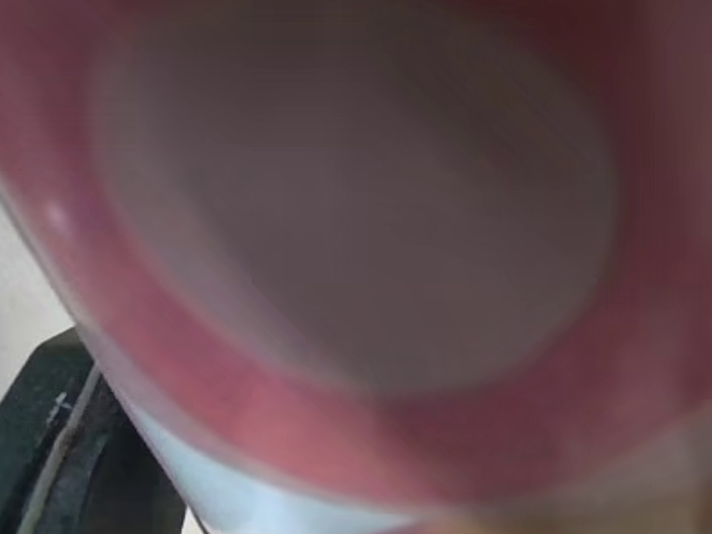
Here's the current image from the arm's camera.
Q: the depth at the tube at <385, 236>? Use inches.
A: 1.3 inches
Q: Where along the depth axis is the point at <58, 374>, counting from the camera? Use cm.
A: 6.9 centimetres
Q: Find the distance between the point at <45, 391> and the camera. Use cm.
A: 6.7 centimetres
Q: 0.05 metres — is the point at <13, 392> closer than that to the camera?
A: No
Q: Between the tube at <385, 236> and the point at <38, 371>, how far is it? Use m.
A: 0.050 metres
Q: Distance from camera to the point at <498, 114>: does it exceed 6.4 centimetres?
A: No
